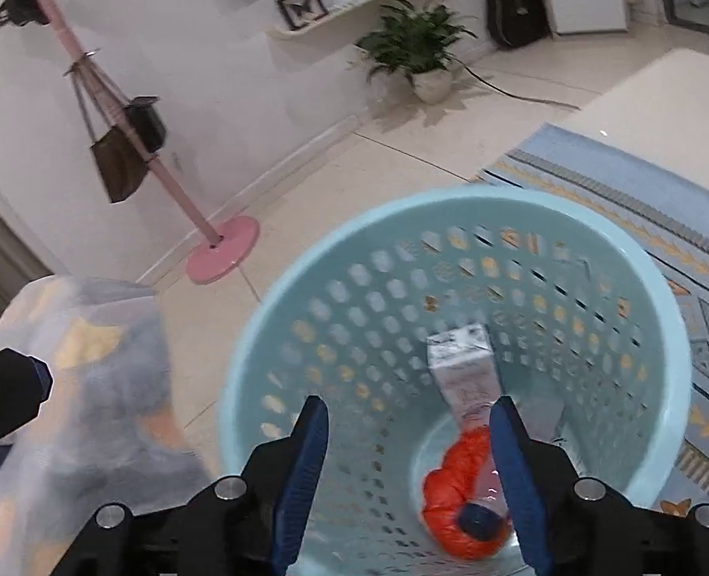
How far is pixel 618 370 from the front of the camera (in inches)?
8.86

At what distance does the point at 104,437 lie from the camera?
182 mm

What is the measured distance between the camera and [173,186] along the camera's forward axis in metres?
1.507

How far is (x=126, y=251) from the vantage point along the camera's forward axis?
171.6 centimetres

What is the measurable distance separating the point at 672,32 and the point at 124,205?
310.2 centimetres

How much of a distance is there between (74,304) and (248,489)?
0.265m

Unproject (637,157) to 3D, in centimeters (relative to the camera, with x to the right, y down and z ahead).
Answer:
(47.4, -23.3, 57.2)

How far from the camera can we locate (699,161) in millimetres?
507

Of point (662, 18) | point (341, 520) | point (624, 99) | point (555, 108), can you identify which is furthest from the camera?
point (662, 18)

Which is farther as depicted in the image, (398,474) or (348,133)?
(348,133)

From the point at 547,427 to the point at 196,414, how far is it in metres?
1.106

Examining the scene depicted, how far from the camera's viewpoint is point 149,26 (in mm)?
1301

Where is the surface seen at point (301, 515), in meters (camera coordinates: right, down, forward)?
(-0.014, 0.051, 0.085)

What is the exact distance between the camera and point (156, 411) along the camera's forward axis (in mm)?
222

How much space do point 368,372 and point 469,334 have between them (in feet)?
0.308

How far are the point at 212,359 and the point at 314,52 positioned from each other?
1368 mm

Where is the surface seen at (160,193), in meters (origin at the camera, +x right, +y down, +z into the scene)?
(-0.861, -0.415, 1.678)

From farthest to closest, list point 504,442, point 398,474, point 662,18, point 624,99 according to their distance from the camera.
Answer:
point 662,18
point 624,99
point 398,474
point 504,442

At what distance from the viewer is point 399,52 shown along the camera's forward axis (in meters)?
1.617

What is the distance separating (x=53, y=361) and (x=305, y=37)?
1820mm

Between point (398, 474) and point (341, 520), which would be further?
point (398, 474)

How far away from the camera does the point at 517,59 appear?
1.871m
